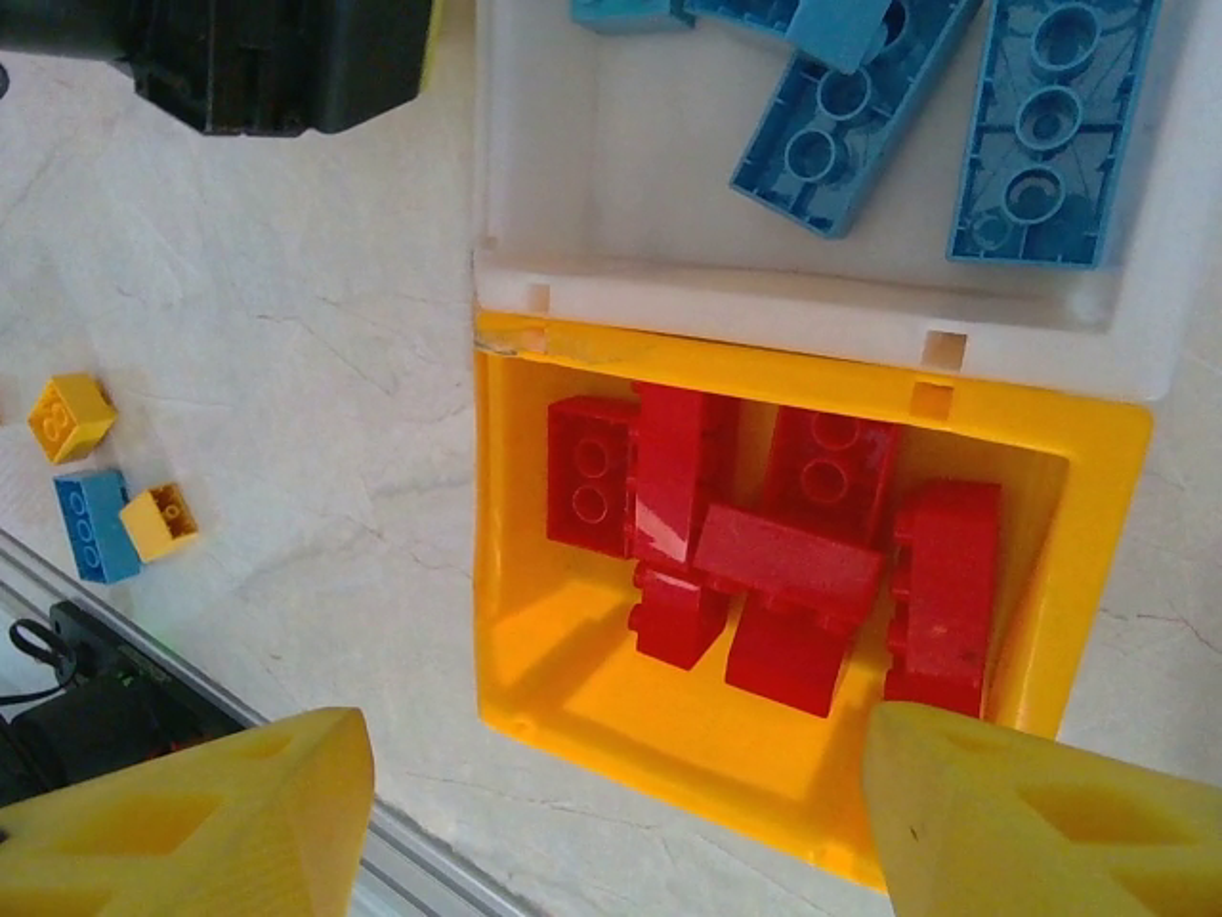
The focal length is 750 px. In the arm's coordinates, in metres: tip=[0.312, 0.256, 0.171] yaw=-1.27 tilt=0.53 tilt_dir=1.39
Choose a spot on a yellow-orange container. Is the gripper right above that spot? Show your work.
Yellow-orange container: at (766, 768)
Where the gripper would land: (828, 497)
Gap right in the image: about -0.006 m
Gap up in the image: about -0.066 m
Image right, in the arm's axes = (cos(yaw), sin(yaw)) = (cos(-1.27), sin(-1.27)) = (0.296, -0.955)
Image up, in the arm's axes = (-sin(yaw), cos(yaw)) = (0.955, 0.296)
Move = gap right * image right + gap up * image up = -0.006 * (0.296, -0.955) + (-0.066) * (0.955, 0.296) = (-0.065, -0.014) m
Target = tip + move = (0.312, 0.256) + (-0.065, -0.014) = (0.247, 0.242) m
Distance to move = sqrt((-0.065)^2 + (-0.014)^2) = 0.066 m
Lined up (within 0.02 m)? 0.066 >= 0.02, so no
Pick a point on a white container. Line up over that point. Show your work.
White container: at (613, 138)
Where the gripper would land: (828, 497)
Gap right in the image: about -0.077 m
Gap up in the image: about 0.103 m
Image right, in the arm's axes = (cos(yaw), sin(yaw)) = (cos(-1.27), sin(-1.27)) = (0.296, -0.955)
Image up, in the arm's axes = (-sin(yaw), cos(yaw)) = (0.955, 0.296)
Move = gap right * image right + gap up * image up = -0.077 * (0.296, -0.955) + 0.103 * (0.955, 0.296) = (0.076, 0.104) m
Target = tip + move = (0.312, 0.256) + (0.076, 0.104) = (0.388, 0.360) m
Distance to move = sqrt(0.076^2 + 0.104^2) = 0.129 m
Lined up to begin with (within 0.02 m)? 0.129 >= 0.02, so no
